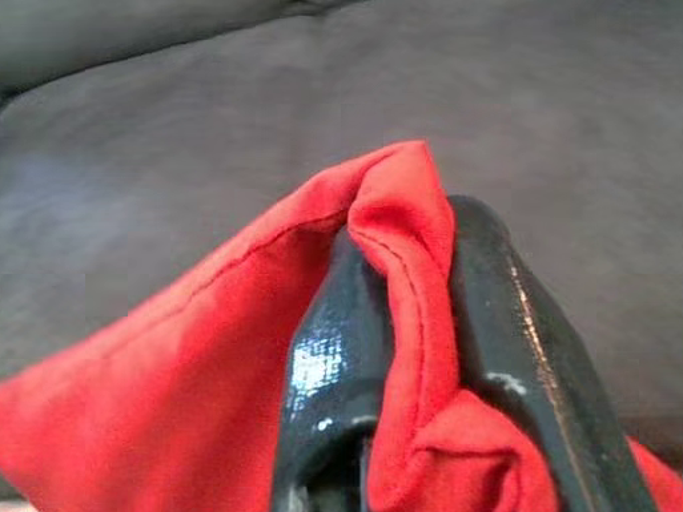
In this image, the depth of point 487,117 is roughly 42.8 cm.
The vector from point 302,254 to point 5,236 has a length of 51.8 cm.
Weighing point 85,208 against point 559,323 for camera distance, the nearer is point 559,323.
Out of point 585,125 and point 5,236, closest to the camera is point 585,125.
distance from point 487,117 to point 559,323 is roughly 39.8 cm
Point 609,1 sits 48.1 cm from the camera.
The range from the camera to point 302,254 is 8.5 cm.
